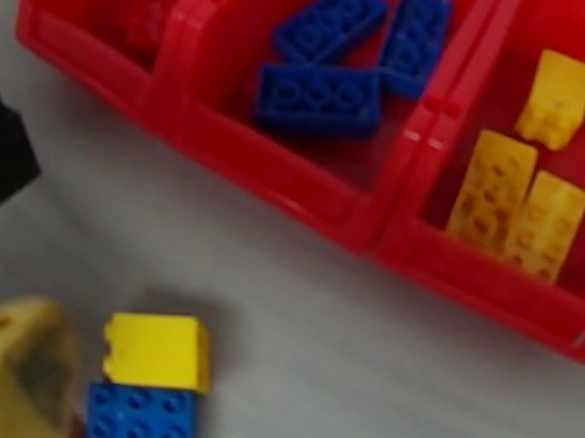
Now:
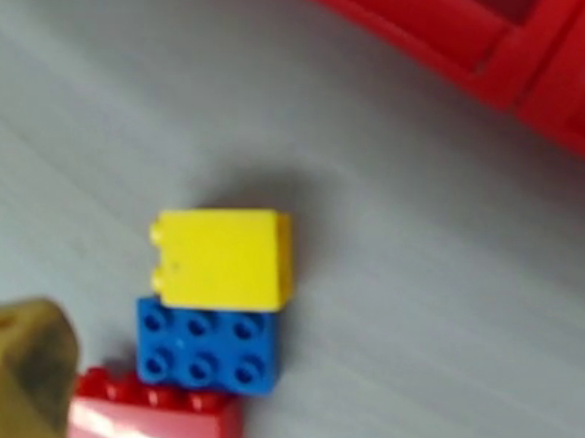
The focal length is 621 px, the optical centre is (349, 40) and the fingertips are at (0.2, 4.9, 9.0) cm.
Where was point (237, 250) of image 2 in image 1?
[167, 344]
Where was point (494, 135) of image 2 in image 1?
[363, 281]
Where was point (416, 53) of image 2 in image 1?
[299, 216]
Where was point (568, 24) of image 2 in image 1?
[399, 190]
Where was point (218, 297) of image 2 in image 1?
[152, 377]
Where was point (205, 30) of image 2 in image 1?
[151, 201]
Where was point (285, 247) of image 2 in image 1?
[204, 348]
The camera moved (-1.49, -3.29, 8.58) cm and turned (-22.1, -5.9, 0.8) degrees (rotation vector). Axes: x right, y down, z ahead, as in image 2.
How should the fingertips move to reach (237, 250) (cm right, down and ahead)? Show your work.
Match in image 1: (167, 344)
Lens distortion: too large to triangulate
Depth by eye ≈ 18.4 cm
Right of the camera ≈ -3.5 cm
Down from the camera ≈ 6.6 cm
Offset = (right, down, depth) - fingertips = (-3.5, 6.6, 18.4) - (0.2, 4.9, 9.0) = (-3.7, 1.7, 9.4) cm
Would the fingertips close on that exact spot? no
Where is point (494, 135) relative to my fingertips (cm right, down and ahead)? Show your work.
Match in image 1: (363, 281)
Lens distortion: too large to triangulate
Depth by eye ≈ 21.9 cm
Right of the camera ≈ 5.3 cm
Down from the camera ≈ 3.5 cm
Offset = (right, down, depth) - fingertips = (5.3, 3.5, 21.9) - (0.2, 4.9, 9.0) = (5.1, -1.4, 12.9) cm
Would the fingertips close on that exact spot? no
